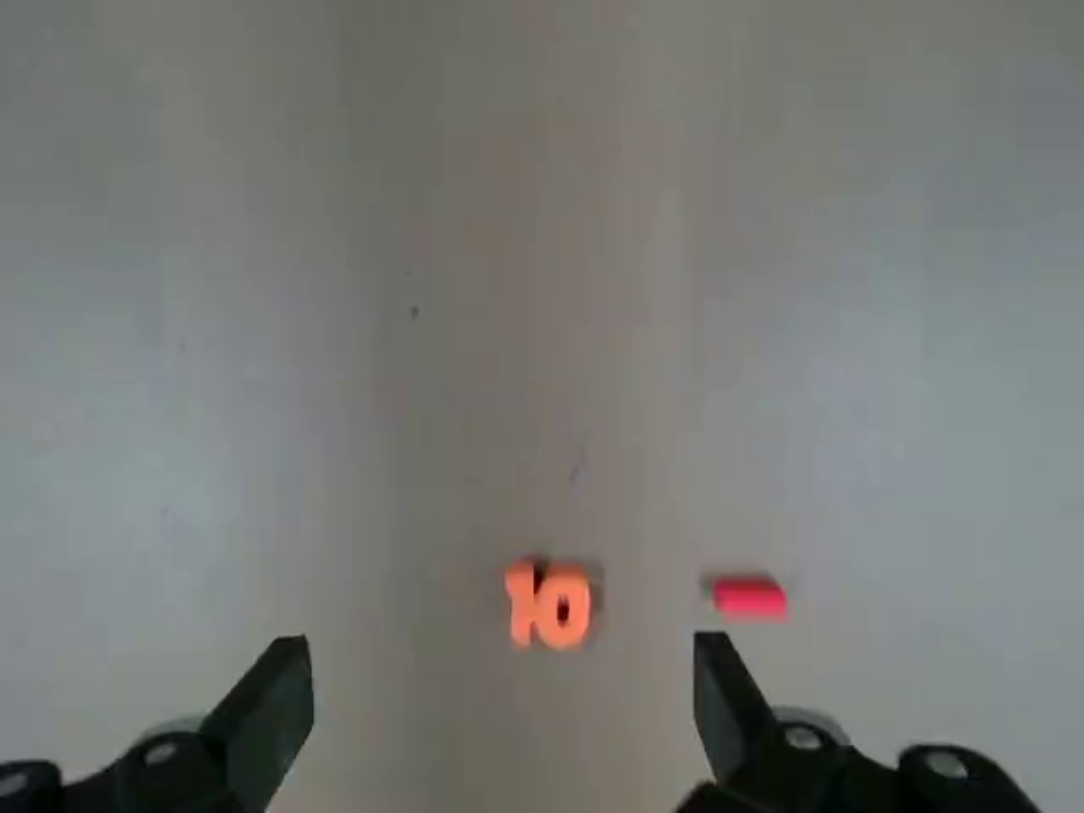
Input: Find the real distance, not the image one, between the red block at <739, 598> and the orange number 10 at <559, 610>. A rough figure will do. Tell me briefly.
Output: Best guess: 8 centimetres.
